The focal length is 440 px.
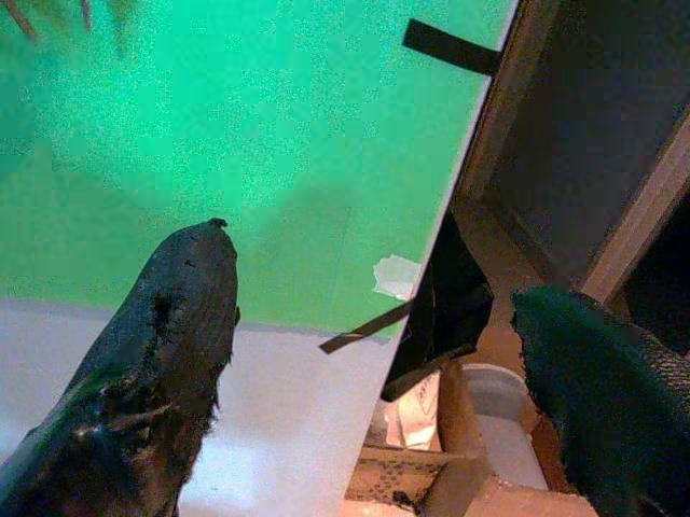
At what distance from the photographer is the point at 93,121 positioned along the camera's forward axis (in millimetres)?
311

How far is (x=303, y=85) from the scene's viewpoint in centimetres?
31.0

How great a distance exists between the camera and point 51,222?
1.145 ft

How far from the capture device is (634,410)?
0.065 m

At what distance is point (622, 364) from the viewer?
6.7 centimetres

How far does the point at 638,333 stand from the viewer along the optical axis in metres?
0.070

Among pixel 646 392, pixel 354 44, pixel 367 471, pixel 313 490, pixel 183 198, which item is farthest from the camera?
pixel 367 471

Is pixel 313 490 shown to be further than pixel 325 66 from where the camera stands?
Yes

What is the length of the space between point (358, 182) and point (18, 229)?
0.919ft

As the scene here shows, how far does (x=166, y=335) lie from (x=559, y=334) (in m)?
0.069

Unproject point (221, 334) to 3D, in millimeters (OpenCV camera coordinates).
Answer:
(-22, 14, 78)

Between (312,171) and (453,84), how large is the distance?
0.408 feet

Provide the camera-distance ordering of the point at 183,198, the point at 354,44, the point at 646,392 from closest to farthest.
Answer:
the point at 646,392, the point at 354,44, the point at 183,198

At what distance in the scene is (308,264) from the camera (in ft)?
1.271

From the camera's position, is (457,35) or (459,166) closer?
(457,35)

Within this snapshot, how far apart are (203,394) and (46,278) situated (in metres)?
0.387

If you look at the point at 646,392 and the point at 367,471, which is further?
the point at 367,471

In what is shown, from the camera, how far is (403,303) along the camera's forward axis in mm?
416

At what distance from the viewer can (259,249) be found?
0.375m

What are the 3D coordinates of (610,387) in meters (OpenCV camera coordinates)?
(0.043, 0.022, 0.069)

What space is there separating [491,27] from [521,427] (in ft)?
2.900

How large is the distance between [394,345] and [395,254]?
4.35 inches

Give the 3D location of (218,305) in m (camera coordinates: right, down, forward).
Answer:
(-0.023, 0.009, 0.079)
